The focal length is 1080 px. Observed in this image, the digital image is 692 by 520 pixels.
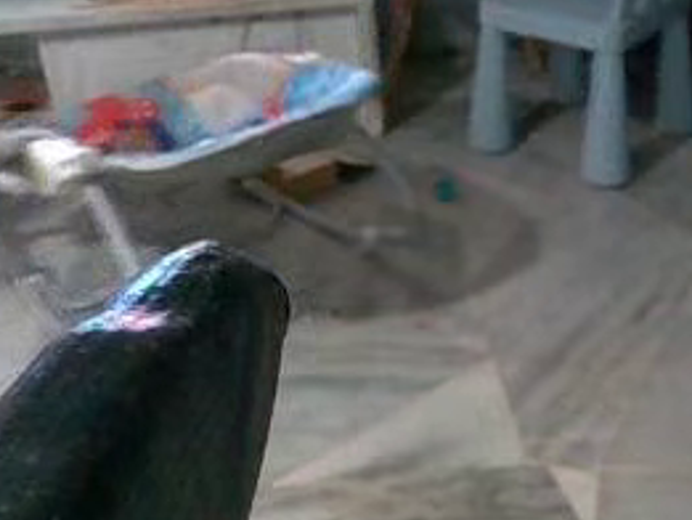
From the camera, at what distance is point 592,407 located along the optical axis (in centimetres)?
133.0

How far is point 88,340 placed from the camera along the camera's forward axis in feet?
0.257

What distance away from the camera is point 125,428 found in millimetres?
73

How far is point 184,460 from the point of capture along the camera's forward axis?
79 millimetres

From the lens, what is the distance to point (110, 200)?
1.388 m

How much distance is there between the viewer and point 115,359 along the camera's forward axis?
7.6cm

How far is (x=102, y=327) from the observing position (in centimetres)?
8.0
